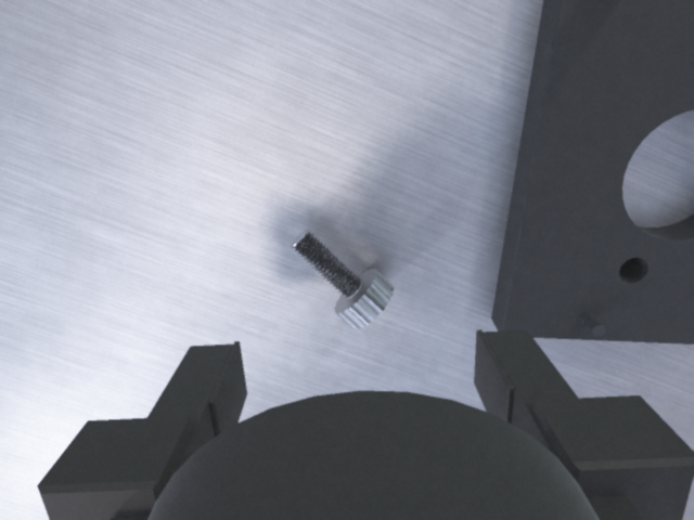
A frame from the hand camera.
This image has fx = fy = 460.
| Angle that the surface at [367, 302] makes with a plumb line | 73° |
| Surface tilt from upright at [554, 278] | 90° |
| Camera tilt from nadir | 22° |
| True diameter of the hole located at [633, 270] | 0.4 in |
